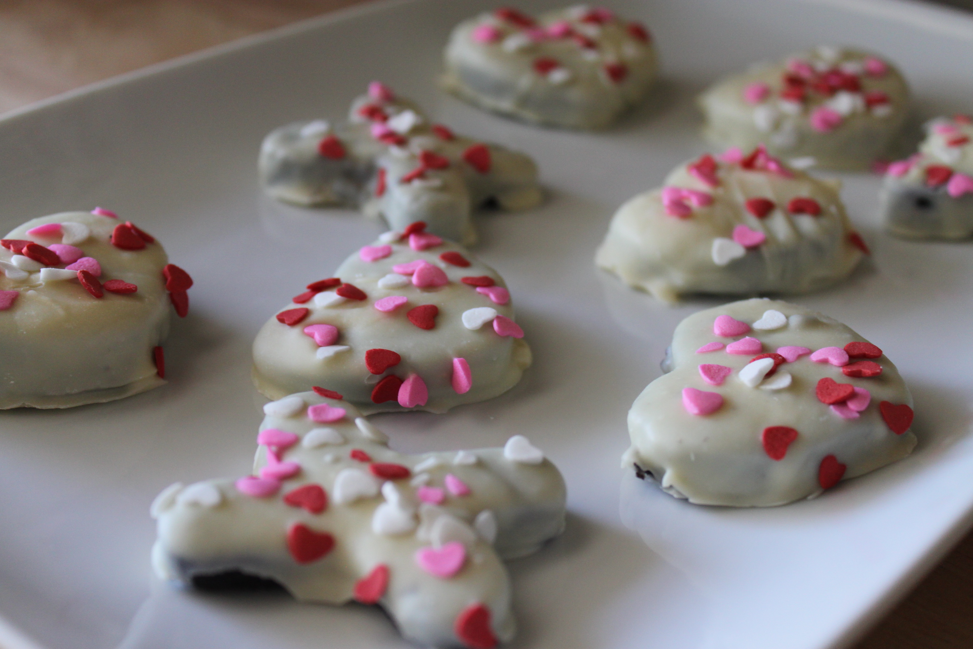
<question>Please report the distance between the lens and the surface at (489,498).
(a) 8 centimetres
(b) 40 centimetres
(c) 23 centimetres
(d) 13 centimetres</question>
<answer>(c)</answer>
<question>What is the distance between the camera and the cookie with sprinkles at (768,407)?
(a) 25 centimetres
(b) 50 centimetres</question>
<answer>(a)</answer>
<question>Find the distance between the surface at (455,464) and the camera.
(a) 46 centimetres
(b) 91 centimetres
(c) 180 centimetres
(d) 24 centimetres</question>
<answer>(d)</answer>
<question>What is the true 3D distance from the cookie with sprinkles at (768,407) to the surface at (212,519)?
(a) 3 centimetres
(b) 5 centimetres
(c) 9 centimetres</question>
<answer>(c)</answer>
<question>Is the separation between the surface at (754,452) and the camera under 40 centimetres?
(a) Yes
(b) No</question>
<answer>(a)</answer>
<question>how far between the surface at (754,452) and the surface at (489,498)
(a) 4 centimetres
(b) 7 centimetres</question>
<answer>(a)</answer>
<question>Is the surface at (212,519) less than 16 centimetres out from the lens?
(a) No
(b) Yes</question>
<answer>(a)</answer>
